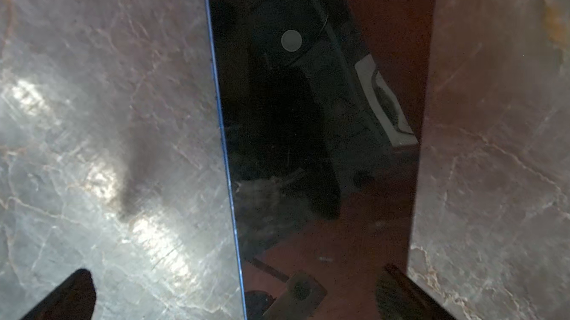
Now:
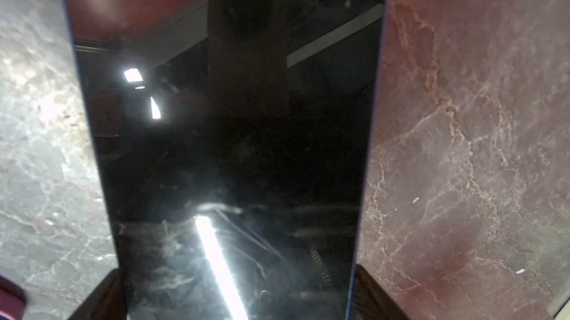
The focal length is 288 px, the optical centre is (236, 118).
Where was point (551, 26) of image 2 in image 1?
[534, 235]
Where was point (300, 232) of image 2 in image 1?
moved
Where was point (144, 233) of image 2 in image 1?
moved
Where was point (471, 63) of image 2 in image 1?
[466, 266]
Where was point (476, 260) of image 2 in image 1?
out of view
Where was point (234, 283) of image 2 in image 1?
out of view
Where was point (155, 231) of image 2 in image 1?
moved
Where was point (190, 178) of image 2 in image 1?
moved
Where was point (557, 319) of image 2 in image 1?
out of view
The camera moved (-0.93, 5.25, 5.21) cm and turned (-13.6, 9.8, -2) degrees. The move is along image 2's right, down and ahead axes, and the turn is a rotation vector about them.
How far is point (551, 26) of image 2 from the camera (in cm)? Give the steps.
Match in image 1: (534, 235)
Lens distortion: small, but non-square pixels can throw off triangulation
Depth by eye ≈ 10.9 cm
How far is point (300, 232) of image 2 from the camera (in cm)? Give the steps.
Match in image 1: it moved, so can't triangulate
Depth by eye ≈ 8.2 cm
